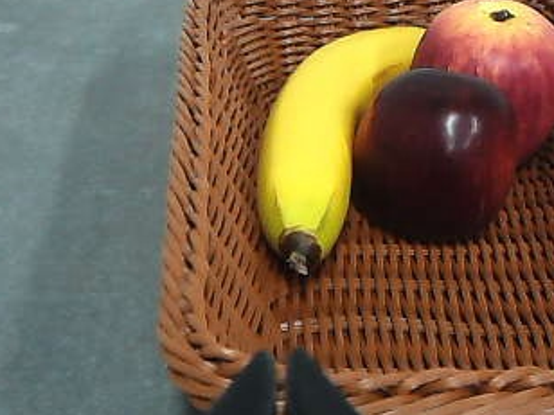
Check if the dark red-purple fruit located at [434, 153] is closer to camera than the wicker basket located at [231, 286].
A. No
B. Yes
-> A
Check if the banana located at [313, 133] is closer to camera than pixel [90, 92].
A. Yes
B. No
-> A
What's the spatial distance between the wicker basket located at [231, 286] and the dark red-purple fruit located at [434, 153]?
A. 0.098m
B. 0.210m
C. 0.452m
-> A
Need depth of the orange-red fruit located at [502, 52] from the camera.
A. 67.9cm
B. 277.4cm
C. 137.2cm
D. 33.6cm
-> D
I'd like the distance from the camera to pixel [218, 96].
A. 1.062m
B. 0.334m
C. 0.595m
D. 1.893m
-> B
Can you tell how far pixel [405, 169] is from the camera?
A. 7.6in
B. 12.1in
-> B
